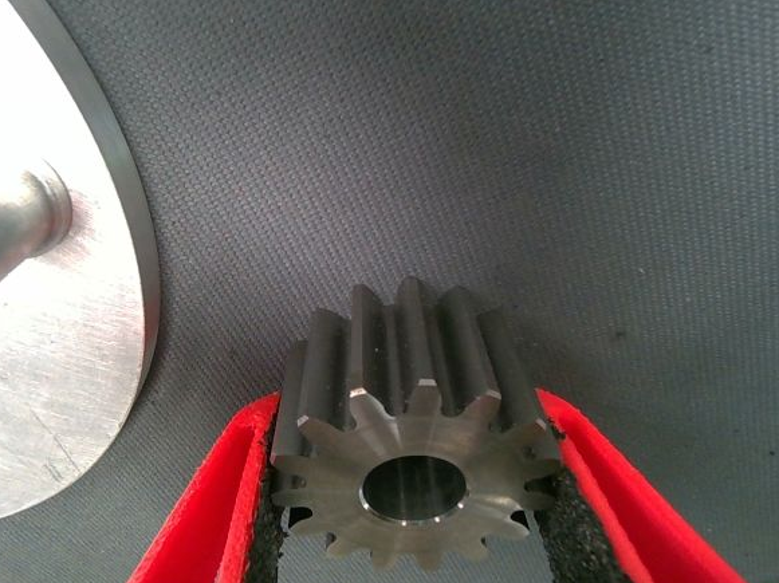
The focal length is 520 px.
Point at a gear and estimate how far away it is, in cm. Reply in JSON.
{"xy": [400, 446], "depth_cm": 7.2}
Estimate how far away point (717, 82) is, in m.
0.070
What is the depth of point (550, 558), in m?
0.079
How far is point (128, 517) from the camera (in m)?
0.121
